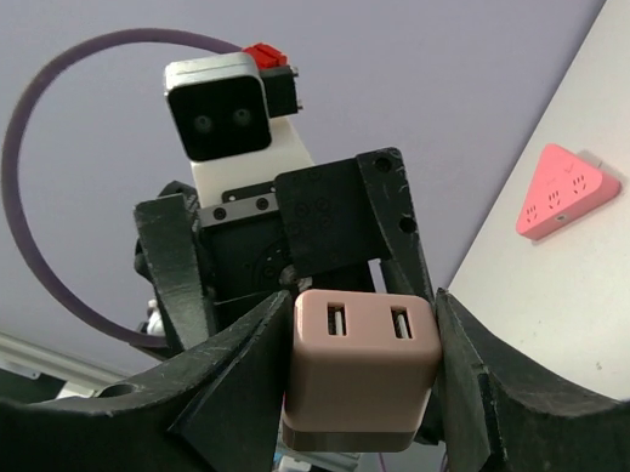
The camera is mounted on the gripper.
- In the real world, how wide is the plug @ (365, 348)? Measure in centimetres. Answer in a sentence.
- The physical width of the plug @ (365, 348) comes out to 3.8cm.
- Estimate depth: the plug @ (365, 348). Measure in centimetres. Answer in a sentence.
- The photo places the plug @ (365, 348) at a depth of 12.1cm.
